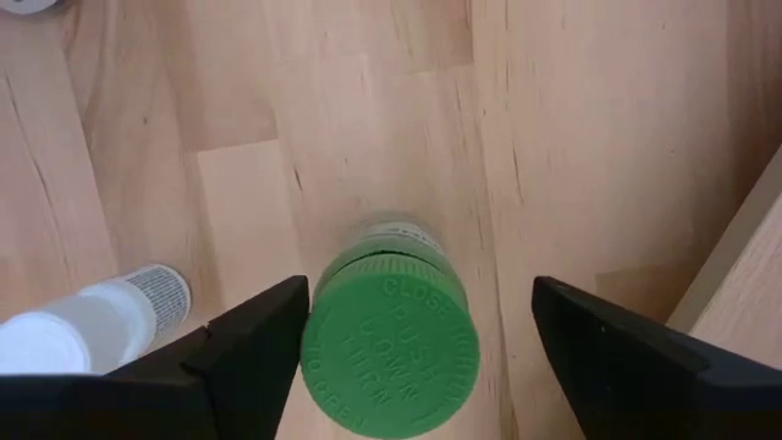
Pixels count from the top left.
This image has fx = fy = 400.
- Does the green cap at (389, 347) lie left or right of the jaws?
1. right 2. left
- 2
